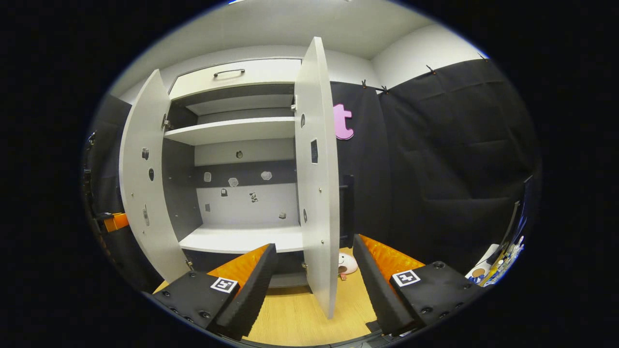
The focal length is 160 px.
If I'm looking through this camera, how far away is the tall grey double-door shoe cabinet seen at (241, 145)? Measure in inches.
The depth is 28.1 inches.
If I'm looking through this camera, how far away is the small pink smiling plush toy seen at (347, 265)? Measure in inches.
The depth is 25.9 inches.
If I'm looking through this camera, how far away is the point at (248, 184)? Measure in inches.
The depth is 29.0 inches.
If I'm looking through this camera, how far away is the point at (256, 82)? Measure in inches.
The depth is 16.4 inches.
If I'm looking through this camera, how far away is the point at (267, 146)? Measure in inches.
The depth is 29.7 inches.
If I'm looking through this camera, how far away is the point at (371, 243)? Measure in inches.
The depth is 4.7 inches.
